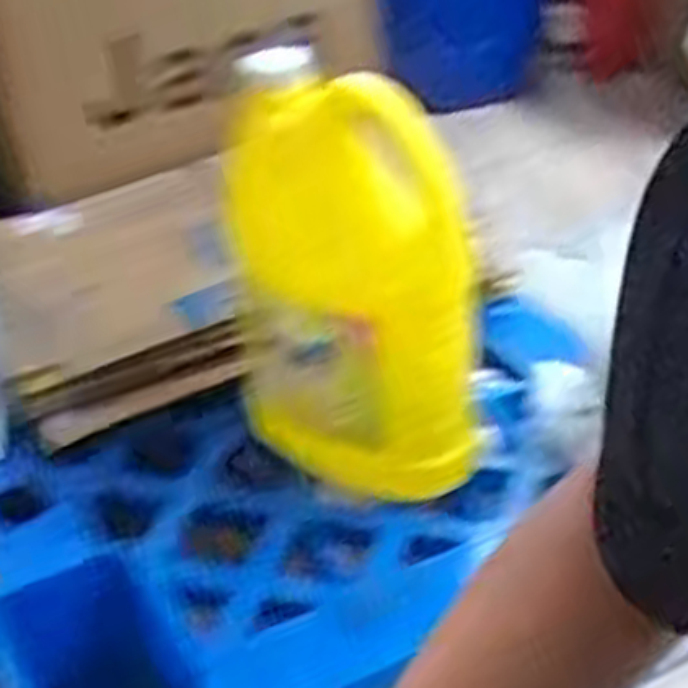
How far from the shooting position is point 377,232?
0.846 meters

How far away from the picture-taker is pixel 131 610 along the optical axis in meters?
0.875

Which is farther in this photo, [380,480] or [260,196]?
[380,480]

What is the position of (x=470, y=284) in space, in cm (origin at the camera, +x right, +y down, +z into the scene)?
(8.6, -4.0, 86.6)

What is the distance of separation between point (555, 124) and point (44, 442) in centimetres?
102.7

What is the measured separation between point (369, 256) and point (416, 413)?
0.376ft

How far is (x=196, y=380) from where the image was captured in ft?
3.358

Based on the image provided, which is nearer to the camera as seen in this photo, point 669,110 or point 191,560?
point 191,560

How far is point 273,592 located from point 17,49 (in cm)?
67.3

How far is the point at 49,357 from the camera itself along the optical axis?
1025 mm

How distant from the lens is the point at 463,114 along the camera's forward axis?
1.684 metres

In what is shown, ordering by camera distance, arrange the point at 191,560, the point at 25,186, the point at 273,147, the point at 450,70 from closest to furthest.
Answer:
the point at 273,147
the point at 191,560
the point at 25,186
the point at 450,70

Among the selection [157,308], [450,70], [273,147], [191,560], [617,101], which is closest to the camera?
[273,147]

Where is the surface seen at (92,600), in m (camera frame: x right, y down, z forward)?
(-0.178, 0.181, 0.881)

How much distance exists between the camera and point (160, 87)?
45.55 inches

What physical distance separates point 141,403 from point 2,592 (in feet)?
0.664

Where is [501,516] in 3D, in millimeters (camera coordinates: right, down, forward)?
(113, 123, 898)

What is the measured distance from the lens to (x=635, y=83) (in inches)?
72.09

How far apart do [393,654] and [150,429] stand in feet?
0.992

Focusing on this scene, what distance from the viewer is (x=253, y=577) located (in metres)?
0.897

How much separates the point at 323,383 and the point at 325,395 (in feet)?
0.040

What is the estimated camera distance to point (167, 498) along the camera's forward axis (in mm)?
968

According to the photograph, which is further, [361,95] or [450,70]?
[450,70]
